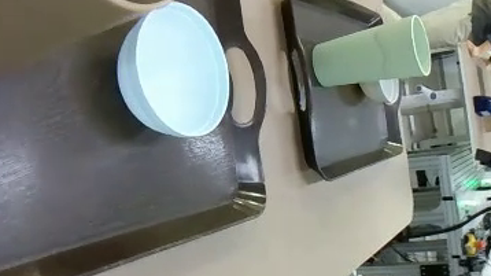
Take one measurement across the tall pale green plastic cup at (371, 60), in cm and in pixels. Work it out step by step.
Real span: about 7.2 cm
Endpoints: (368, 30), (374, 80)
Span in pixels = sqrt((374 - 368)^2 + (80 - 30)^2) = 50 px
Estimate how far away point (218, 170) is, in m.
0.508
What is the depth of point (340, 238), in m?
0.767
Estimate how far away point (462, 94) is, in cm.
218.2
